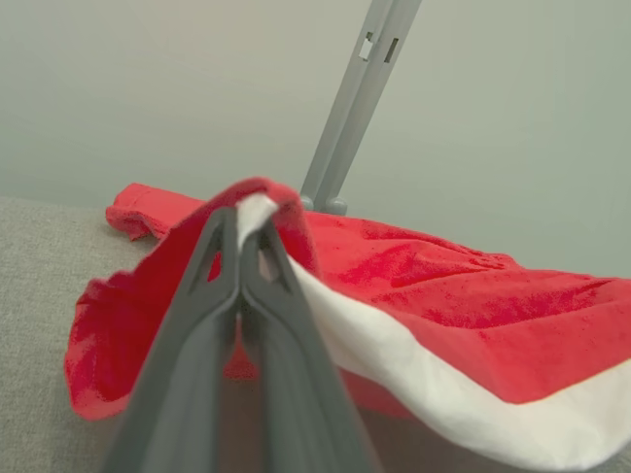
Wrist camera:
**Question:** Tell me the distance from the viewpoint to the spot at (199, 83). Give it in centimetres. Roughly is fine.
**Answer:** 57 centimetres

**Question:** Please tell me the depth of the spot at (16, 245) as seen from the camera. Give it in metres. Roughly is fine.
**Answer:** 0.25 metres

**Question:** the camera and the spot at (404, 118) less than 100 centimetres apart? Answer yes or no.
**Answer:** yes

